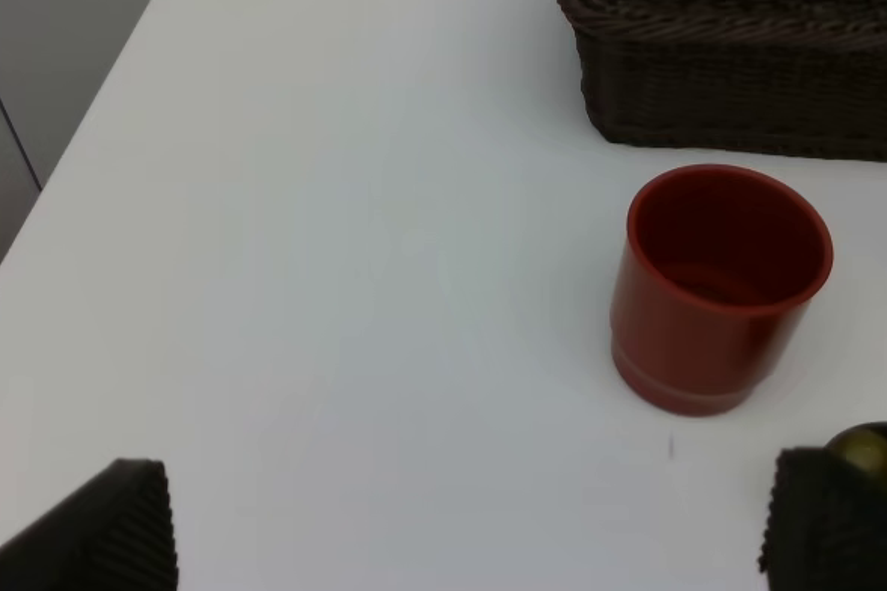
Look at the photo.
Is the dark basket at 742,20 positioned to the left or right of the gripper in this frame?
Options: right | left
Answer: right
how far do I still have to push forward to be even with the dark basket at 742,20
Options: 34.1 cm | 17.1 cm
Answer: 34.1 cm
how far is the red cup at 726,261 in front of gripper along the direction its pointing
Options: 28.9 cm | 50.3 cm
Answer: 28.9 cm
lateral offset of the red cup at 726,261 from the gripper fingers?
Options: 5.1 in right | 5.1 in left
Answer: 5.1 in right
